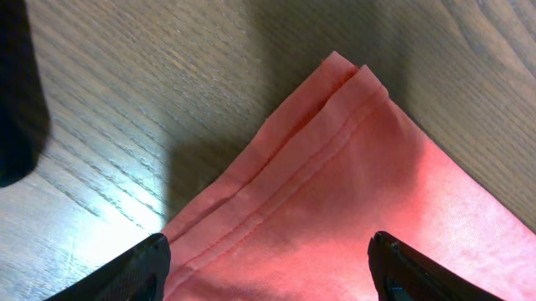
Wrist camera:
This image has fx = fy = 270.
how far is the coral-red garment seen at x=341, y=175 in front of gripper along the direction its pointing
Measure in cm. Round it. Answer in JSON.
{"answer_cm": 5}
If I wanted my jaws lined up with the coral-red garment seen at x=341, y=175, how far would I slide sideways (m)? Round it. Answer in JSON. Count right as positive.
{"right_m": 0.04}
